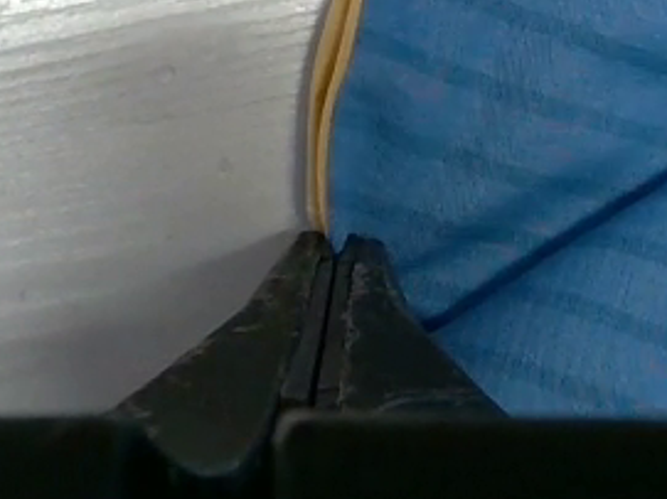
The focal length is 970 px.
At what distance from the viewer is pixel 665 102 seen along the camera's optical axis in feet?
0.49

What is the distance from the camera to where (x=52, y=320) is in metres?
0.15

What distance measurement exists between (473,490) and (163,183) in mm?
115

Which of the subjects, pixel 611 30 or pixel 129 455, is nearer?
pixel 129 455

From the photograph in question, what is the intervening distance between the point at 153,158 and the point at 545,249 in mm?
62

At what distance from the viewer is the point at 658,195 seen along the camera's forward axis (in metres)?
0.15

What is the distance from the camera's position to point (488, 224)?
5.86 inches

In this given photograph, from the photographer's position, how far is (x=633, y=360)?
15.2 centimetres

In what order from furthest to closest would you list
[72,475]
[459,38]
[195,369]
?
[459,38] → [195,369] → [72,475]

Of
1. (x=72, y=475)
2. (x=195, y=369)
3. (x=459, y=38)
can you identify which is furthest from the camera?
(x=459, y=38)

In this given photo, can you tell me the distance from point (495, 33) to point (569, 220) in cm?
3.2

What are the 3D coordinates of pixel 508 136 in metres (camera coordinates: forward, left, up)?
(0.146, -0.027, 0.017)

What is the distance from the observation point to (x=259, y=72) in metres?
0.14

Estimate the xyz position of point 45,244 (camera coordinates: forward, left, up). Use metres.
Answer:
(0.143, 0.042, 0.001)

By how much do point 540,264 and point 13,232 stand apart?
0.260ft

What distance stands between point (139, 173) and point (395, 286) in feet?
0.15

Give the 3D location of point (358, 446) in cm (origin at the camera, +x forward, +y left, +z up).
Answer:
(3.4, -0.1, -0.7)

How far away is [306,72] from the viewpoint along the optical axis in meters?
0.14

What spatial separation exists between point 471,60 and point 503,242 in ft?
0.09

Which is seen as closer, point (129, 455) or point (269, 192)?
point (129, 455)

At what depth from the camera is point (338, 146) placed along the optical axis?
0.471ft

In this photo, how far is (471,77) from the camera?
143 mm
